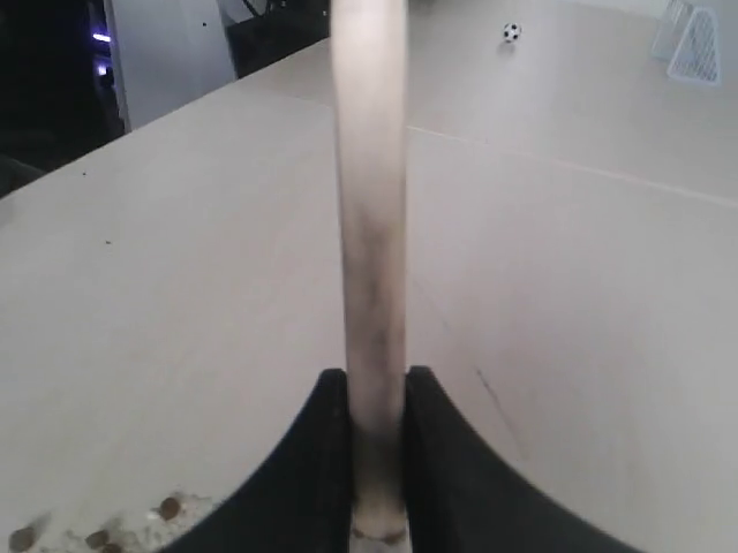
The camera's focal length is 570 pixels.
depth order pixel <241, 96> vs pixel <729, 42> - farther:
Pixel <729, 42>.
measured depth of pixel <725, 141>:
72.6 cm.
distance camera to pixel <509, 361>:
32.6 cm.
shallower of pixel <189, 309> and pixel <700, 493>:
Pixel <700, 493>.
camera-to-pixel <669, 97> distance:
88.7 cm.
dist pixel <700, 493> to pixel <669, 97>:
78.2 cm.
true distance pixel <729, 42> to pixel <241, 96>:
93.6 cm.
